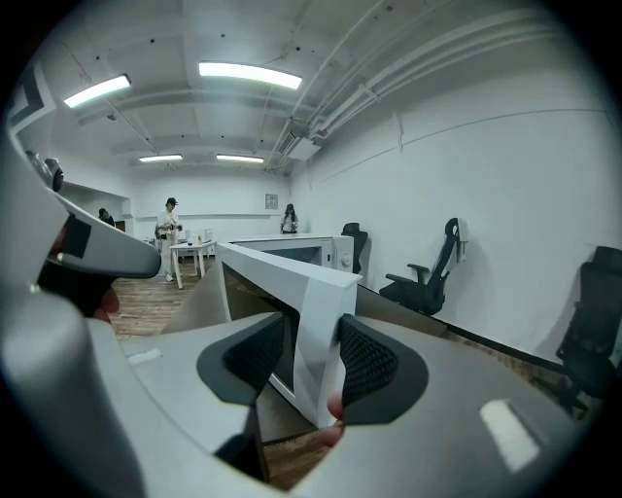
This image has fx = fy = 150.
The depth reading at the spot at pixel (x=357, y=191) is 7.7 feet.
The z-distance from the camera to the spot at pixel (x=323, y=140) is 9.4 feet.
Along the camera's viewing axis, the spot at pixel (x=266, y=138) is 11.0 feet out.
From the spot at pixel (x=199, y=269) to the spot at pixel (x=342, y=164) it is 11.6 feet.
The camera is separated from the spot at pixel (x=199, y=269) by 8.3 feet.
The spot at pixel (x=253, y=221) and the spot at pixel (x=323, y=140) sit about 11.5 feet from each other.
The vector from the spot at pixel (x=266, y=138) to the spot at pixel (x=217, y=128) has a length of 4.2 feet.
